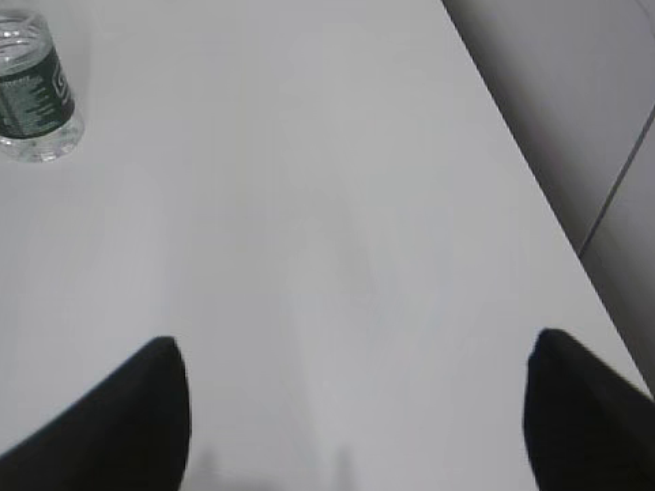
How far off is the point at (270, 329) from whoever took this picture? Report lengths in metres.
0.391 metres.

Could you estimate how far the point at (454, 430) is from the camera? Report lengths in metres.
0.354 metres.

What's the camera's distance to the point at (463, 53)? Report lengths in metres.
0.550 metres.

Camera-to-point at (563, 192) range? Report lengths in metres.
0.506 metres.

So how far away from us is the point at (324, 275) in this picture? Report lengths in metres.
0.414 metres.

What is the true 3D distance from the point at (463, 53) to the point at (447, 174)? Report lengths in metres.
0.140 metres.

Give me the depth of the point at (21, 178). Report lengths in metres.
0.460 metres.

